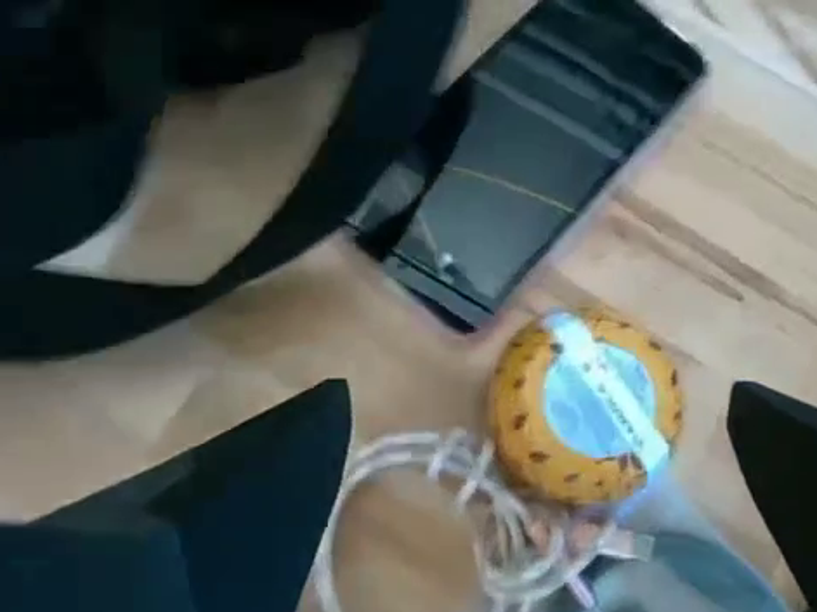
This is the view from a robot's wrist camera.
[request] How much more forward travel do the fingers need to be level with the yellow roll located at (587, 408)?
(a) 1.7 cm (b) 4.9 cm (c) 2.9 cm
[reply] b
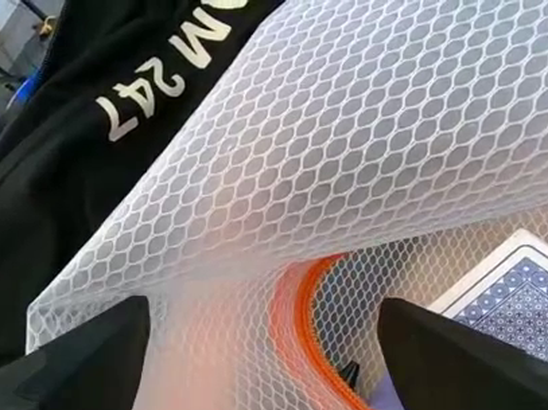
[request] How much more forward travel do the fingers need to be level with the patterned card box located at (535, 303)?
(a) 2.4 cm (b) 4.9 cm (c) 9.7 cm (d) 1.2 cm
[reply] b
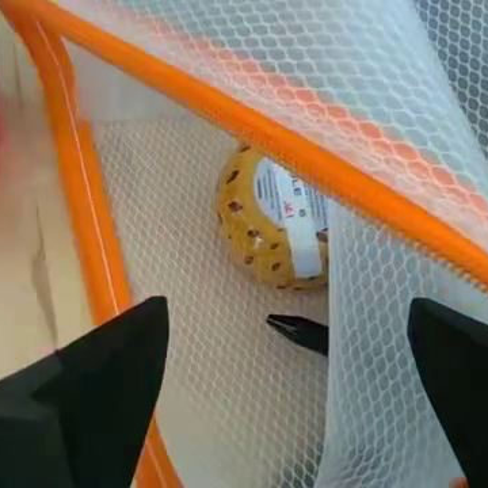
[request] How much more forward travel do the fingers need to be level with the yellow roll located at (274, 216)?
(a) 11.9 cm (b) 8.1 cm (c) 5.5 cm (d) 17.4 cm
[reply] c
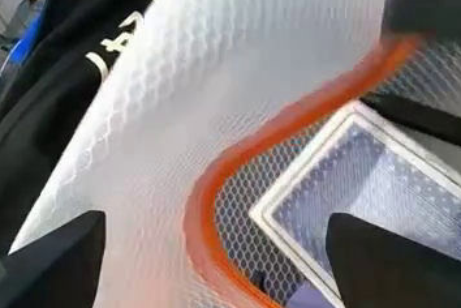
[request] How much more forward travel do the fingers need to be level with the flat card box located at (400, 206)?
(a) 7.2 cm (b) 4.6 cm (c) 2.9 cm
[reply] a
